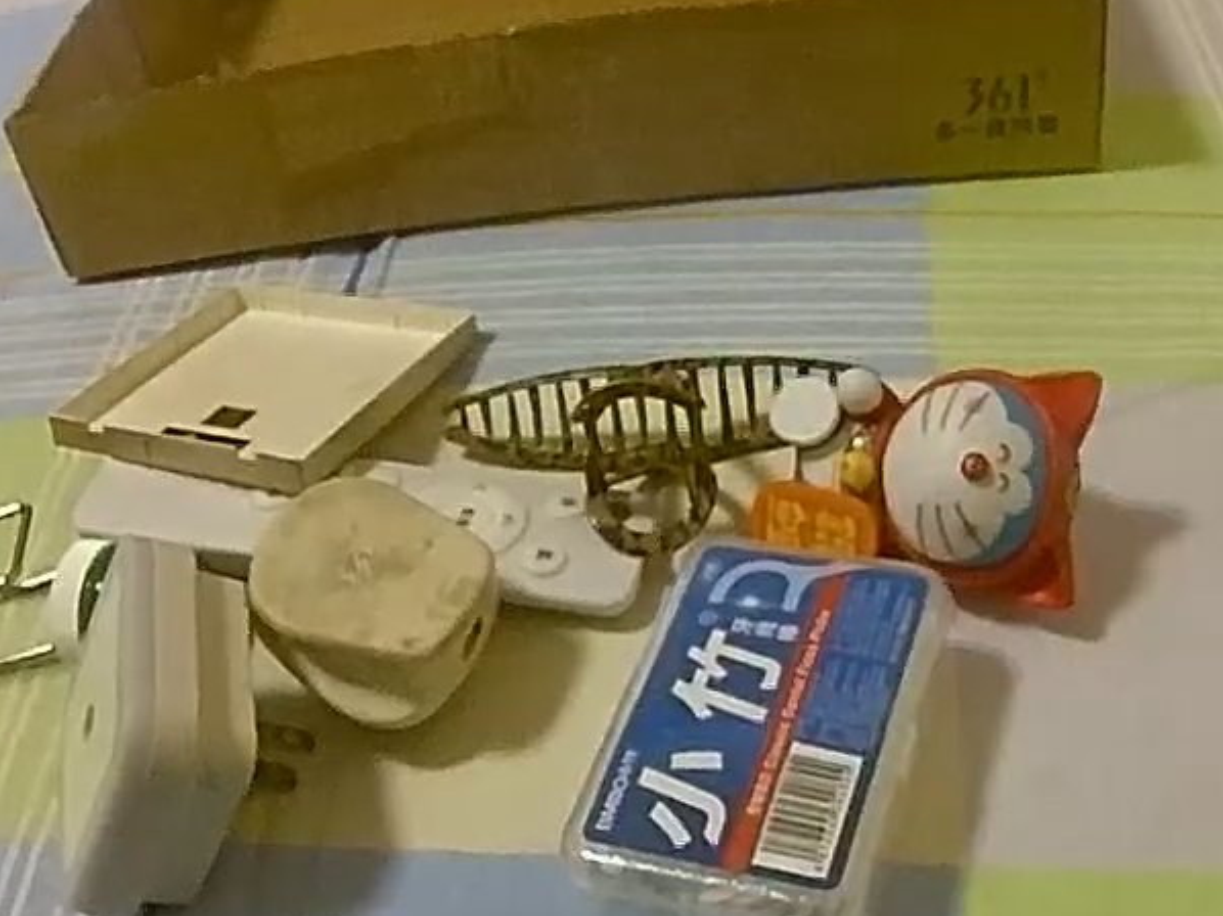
Input: Width across the blue label, please. A rough figure will do.
Output: 5 cm.
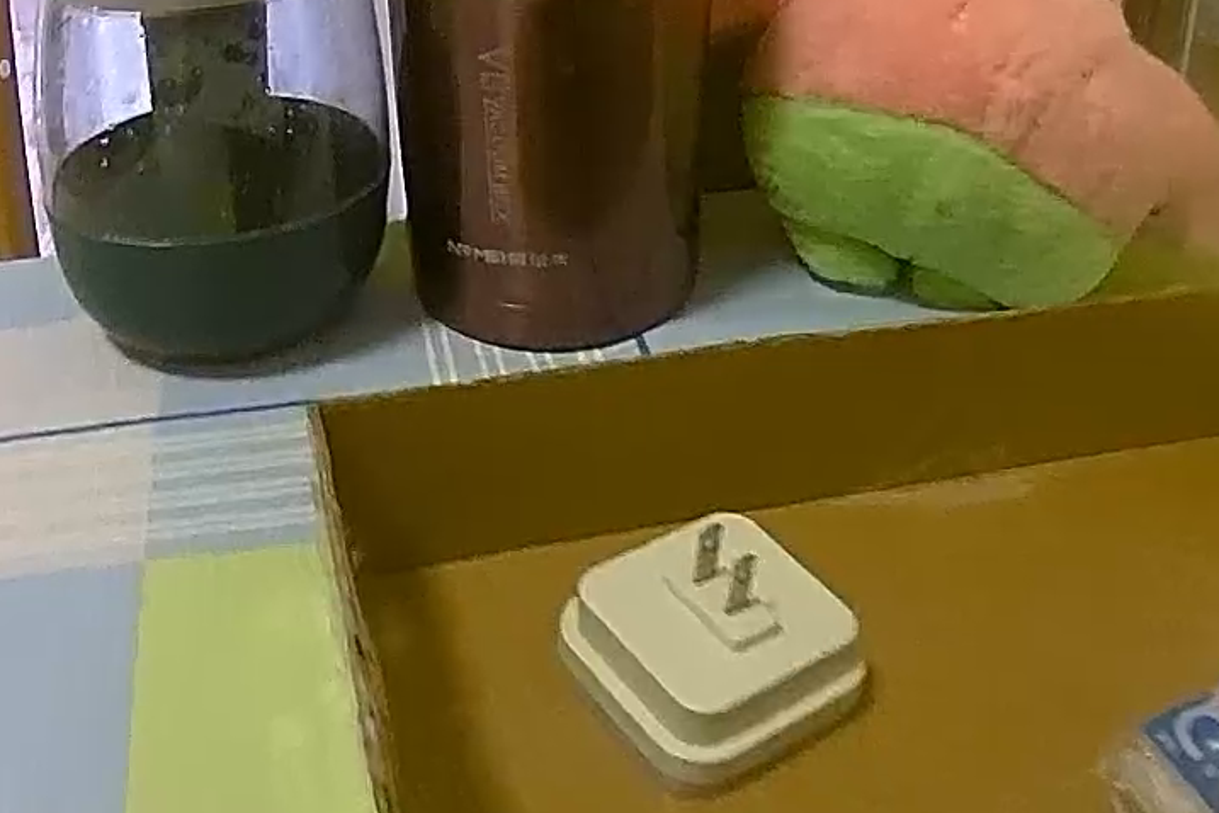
Input: Width across the white plug adapter at pixel (716, 655), please. A rough figure will do.
Output: 6 cm.
